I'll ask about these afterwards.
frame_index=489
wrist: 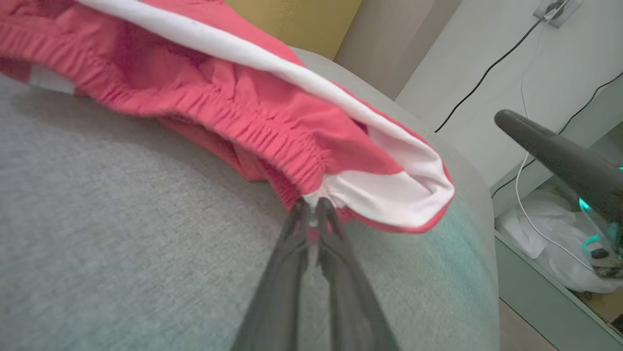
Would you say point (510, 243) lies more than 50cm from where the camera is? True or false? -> True
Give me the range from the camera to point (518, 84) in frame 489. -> The depth is 76.0cm.
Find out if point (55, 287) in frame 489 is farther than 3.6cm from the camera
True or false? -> True
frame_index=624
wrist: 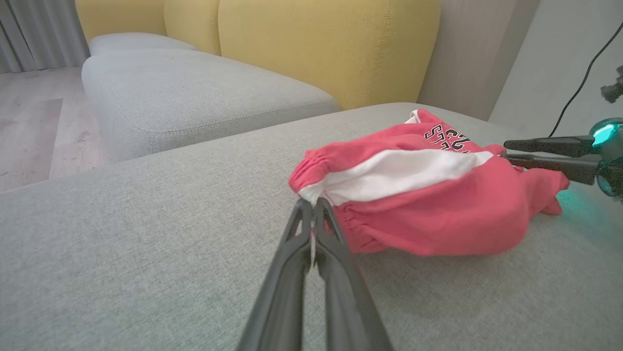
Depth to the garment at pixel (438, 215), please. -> It's 12.2cm away.
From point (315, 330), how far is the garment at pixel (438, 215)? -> About 8.8cm.
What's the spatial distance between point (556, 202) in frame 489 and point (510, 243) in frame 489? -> I'd say 25.4cm.
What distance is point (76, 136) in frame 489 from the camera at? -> Estimated at 10.0cm.
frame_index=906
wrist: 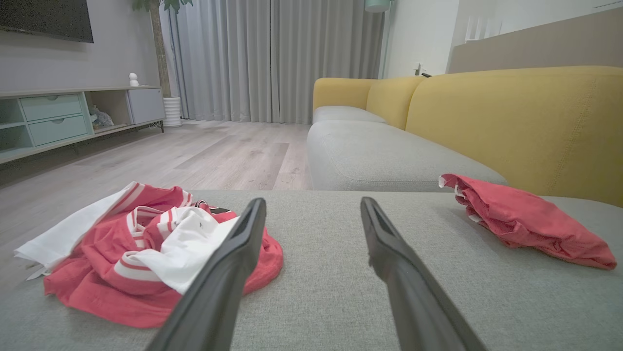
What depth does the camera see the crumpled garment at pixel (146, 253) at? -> It's roughly 20.2cm from the lens.
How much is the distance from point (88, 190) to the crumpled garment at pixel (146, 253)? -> Just about 151.0cm.
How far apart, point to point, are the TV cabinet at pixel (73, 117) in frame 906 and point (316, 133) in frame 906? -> It comes to 173.6cm.
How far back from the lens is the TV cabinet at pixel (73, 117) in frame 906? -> Maybe 159.8cm.
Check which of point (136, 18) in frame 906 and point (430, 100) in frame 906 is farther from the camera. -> My answer is point (136, 18) in frame 906.
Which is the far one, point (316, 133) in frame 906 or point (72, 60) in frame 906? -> Point (72, 60) in frame 906 sits farther back.
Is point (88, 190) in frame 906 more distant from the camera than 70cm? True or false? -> True
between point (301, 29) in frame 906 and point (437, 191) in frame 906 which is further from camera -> Point (301, 29) in frame 906 lies farther out.
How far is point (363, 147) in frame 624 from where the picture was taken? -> Looks like 11.9cm.
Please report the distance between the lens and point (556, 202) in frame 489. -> Roughly 84.6cm.
